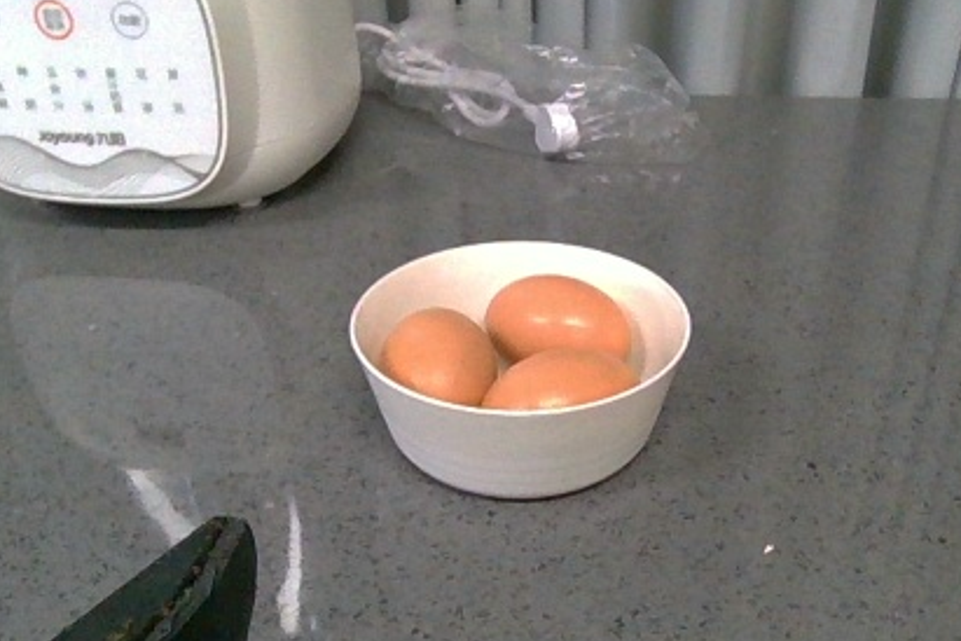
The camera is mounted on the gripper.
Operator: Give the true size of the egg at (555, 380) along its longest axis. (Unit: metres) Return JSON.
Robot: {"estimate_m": 0.047}
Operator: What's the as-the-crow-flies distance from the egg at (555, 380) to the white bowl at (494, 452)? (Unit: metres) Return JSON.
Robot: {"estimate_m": 0.031}
